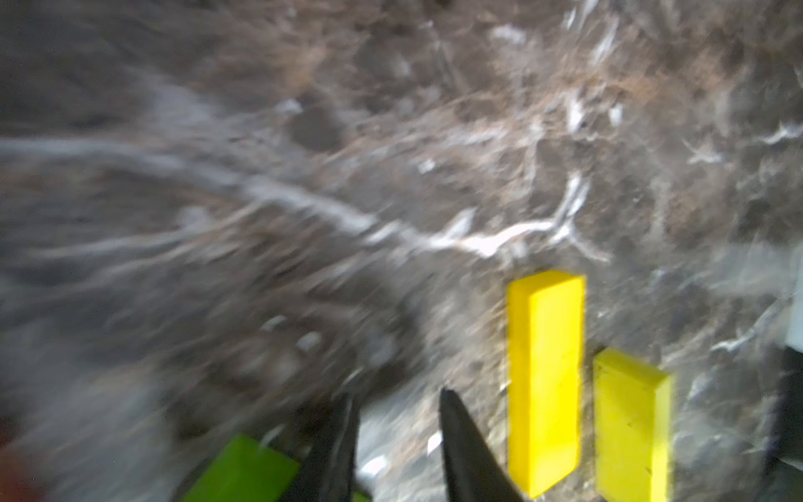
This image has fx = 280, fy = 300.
### Quick sanity check: is the green block seen at (244,469) closer than 6 cm to the end effector tips? Reply YES or NO.
YES

